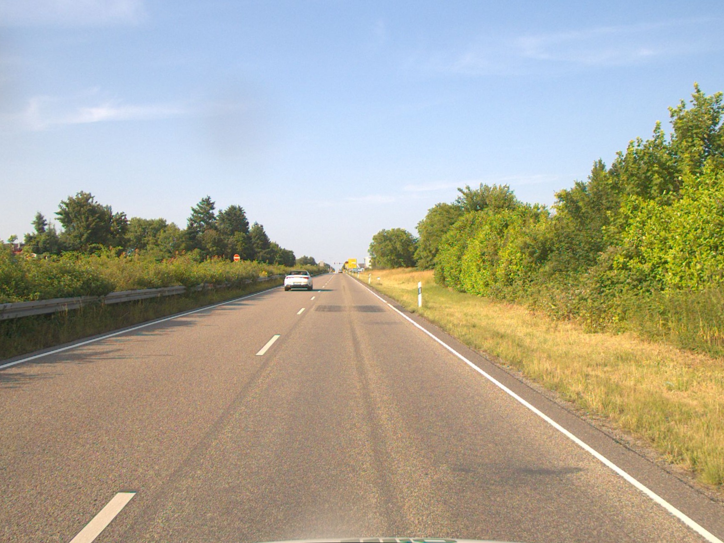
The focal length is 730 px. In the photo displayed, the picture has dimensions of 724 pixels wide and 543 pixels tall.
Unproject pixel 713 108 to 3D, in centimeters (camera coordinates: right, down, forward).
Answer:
(1056, -466, 2196)

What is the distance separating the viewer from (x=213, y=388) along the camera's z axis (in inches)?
368

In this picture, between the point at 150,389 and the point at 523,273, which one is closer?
the point at 150,389

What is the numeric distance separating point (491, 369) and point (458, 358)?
1436mm

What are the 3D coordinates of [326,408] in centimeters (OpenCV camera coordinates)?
(-40, 147, 820)

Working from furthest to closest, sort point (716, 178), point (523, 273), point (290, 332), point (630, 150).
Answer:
point (523, 273) → point (630, 150) → point (716, 178) → point (290, 332)

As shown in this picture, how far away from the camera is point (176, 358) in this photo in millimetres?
12356

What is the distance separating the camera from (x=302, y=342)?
15324 mm

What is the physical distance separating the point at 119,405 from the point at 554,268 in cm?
2391

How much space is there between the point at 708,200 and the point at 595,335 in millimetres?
4584

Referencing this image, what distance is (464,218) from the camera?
4442cm

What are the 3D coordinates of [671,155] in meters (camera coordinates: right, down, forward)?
(9.85, -3.52, 23.24)

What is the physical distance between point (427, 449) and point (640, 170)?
2185cm

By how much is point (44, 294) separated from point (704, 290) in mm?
13800

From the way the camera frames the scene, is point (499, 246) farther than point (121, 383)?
Yes

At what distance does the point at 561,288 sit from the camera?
24.3m

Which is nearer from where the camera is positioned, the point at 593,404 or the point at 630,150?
the point at 593,404

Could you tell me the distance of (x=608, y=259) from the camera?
22.1 metres

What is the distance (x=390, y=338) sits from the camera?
16.4m

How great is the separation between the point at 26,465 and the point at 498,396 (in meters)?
5.38

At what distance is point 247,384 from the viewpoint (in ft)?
32.2

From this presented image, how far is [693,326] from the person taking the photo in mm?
15251

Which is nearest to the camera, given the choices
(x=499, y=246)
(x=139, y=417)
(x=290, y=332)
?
(x=139, y=417)
